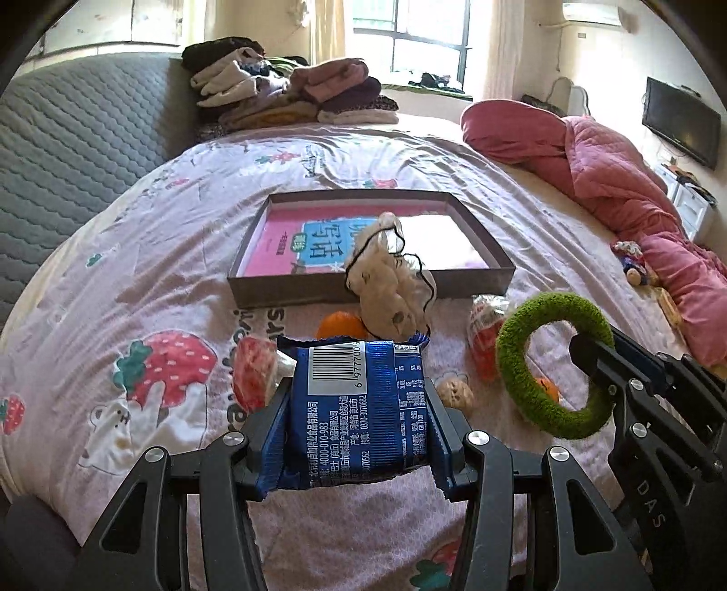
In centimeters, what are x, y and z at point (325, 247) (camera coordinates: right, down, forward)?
(-4.2, -7.8, 33.5)

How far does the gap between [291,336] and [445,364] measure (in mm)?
132

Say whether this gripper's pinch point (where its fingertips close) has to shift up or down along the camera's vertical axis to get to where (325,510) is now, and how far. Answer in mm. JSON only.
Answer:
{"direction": "down", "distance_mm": 87}

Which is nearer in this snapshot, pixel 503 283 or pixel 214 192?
pixel 503 283

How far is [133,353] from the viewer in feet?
0.67

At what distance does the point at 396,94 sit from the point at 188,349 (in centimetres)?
297.7

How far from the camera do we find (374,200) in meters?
0.42

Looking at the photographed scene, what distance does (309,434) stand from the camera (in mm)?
88

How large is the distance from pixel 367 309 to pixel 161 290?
0.26 metres

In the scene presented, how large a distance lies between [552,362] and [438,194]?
1.054 ft

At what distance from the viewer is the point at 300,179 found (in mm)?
504

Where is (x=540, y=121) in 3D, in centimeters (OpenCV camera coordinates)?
(59.8, -62.6, 61.5)

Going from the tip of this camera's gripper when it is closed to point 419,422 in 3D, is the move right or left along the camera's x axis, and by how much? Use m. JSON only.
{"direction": "right", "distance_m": 0.021}

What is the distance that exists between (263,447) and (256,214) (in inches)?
13.62

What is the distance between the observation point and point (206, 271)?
0.30m

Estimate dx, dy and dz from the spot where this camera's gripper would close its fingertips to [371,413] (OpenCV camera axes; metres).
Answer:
(0.004, 0.000, -0.037)

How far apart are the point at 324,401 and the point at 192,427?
0.14m

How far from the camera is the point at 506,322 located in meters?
0.12

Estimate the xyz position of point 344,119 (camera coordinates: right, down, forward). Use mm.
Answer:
(-66, -849, 1029)

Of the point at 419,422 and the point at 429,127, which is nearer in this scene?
the point at 419,422

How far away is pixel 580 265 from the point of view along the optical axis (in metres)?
0.33

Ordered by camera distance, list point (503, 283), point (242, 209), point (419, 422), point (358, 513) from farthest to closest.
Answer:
point (242, 209) > point (503, 283) > point (358, 513) > point (419, 422)

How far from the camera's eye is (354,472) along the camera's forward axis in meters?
0.08

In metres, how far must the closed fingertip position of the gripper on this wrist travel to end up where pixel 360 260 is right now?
0.09

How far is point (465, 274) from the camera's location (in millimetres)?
263

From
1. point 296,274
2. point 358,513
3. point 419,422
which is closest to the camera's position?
point 419,422
